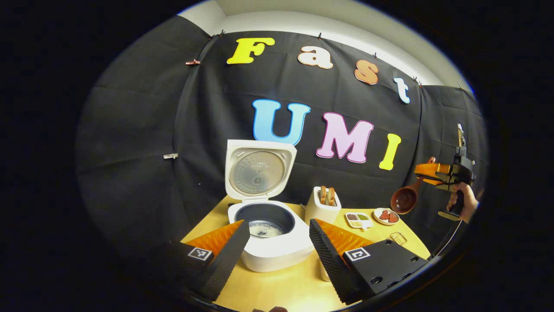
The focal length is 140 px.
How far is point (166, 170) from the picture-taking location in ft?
2.153

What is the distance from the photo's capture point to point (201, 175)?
0.825m

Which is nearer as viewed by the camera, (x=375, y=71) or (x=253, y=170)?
(x=253, y=170)

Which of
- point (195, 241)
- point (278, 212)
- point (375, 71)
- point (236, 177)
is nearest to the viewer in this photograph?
point (195, 241)

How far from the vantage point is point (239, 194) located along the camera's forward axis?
47.4 cm

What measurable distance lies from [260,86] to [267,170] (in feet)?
1.911

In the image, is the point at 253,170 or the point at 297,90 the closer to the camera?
the point at 253,170

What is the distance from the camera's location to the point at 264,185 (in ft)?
1.666

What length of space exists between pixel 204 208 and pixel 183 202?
0.591 ft

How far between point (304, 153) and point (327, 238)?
2.315 feet

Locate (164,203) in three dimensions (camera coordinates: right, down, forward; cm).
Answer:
(-73.4, 32.3, 62.4)

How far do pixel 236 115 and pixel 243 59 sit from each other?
0.458 metres

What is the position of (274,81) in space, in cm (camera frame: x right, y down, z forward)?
(-2.5, -51.3, 69.6)

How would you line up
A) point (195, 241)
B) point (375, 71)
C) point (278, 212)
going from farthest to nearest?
point (375, 71), point (278, 212), point (195, 241)

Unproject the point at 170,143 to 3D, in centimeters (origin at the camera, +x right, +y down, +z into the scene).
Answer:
(-67.9, -10.9, 67.5)

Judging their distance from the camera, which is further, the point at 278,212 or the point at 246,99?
the point at 246,99

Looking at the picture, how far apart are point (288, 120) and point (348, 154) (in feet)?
1.408

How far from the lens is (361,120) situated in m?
0.714

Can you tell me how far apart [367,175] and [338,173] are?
0.226m

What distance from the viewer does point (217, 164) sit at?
81.9 cm

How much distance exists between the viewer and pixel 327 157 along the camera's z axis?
779 millimetres

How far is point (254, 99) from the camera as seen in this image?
0.724m

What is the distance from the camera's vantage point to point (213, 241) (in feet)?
0.289
